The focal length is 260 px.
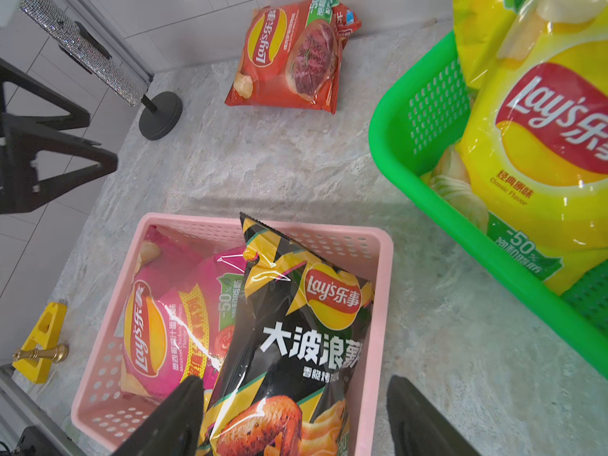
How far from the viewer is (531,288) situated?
0.560ft

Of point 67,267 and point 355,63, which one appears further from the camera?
point 67,267

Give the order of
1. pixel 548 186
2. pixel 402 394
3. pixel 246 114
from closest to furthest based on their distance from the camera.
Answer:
1. pixel 402 394
2. pixel 548 186
3. pixel 246 114

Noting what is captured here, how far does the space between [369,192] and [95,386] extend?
0.421 m

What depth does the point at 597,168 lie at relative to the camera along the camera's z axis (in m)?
0.162

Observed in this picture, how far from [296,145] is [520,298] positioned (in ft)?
1.090

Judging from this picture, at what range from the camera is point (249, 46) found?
0.421 meters

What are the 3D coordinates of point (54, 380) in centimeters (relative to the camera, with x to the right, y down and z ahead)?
(-45.6, 25.8, 43.8)

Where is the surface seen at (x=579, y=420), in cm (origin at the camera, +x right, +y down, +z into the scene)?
(22.6, 14.7, 21.1)

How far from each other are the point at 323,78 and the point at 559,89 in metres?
0.267

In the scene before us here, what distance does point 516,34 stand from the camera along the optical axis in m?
0.175

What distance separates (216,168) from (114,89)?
221 mm

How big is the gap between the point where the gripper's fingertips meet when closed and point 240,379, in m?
0.117

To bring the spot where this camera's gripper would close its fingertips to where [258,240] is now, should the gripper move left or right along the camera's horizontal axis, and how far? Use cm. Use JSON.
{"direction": "left", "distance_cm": 3.7}

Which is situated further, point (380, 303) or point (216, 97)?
point (216, 97)

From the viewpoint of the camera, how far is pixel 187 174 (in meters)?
0.497

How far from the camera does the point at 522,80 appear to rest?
17.8 centimetres

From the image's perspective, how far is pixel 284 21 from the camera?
1.264ft

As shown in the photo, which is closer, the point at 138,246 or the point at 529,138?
the point at 529,138

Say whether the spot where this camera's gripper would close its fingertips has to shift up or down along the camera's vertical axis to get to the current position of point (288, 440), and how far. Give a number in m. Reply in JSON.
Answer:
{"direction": "down", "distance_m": 0.089}

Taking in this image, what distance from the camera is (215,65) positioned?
57.8cm

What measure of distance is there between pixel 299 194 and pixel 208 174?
0.658 feet

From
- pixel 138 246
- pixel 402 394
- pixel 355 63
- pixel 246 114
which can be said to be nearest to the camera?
pixel 402 394

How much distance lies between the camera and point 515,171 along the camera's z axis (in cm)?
19.7

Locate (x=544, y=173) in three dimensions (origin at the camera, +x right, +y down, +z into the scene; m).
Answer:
(0.164, -0.034, 0.182)

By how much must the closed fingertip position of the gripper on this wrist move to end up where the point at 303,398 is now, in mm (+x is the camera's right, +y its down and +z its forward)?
(2, 64, 94)

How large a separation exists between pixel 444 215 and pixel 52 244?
0.794 meters
